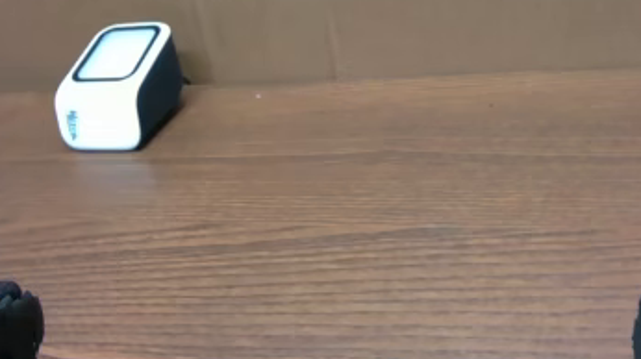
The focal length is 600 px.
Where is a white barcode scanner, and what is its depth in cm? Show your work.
Pixel: (117, 99)
Edges: (60, 86), (180, 86)
Size in pixels = 180 − 60 = 120 px
Actual size ≈ 11.5 cm
Distance from the camera = focal length × actual size ÷ size in pixels = 600 × 11.5 ÷ 120 = 57.5 cm
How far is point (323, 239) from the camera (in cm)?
41.4
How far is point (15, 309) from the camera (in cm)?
8.9
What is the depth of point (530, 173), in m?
0.452
